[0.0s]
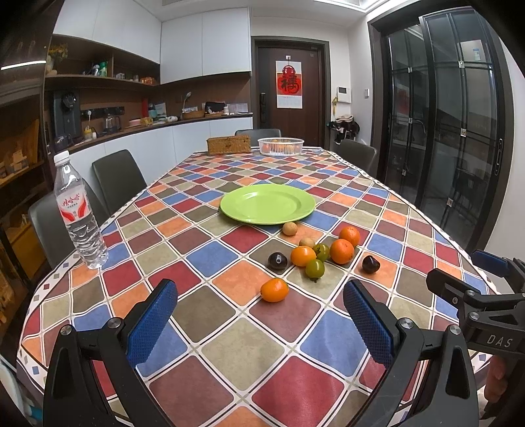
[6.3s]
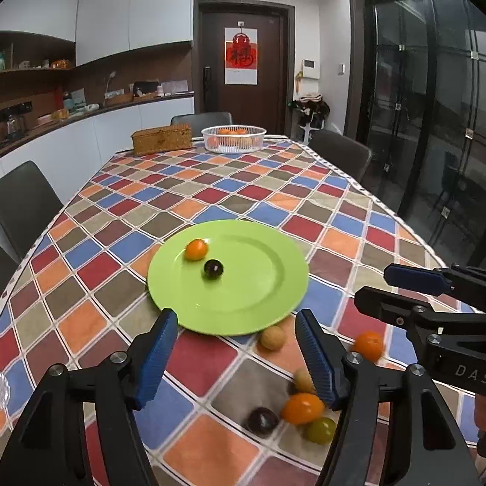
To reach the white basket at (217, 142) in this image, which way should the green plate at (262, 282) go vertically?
up
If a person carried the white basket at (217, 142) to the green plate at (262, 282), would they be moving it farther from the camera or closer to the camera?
closer
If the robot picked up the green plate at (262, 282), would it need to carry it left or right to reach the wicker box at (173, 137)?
left
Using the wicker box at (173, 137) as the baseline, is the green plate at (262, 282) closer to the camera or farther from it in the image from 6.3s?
closer
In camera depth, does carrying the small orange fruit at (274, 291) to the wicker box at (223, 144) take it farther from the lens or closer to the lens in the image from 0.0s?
farther
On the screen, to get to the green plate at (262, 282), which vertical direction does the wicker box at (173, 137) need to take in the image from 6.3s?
down
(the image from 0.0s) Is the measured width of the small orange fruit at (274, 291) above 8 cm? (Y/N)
N
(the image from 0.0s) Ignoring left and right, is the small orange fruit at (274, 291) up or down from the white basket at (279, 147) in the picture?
down
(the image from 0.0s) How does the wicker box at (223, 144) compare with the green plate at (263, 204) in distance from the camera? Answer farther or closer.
farther
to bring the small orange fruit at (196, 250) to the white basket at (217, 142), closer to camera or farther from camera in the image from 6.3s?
farther
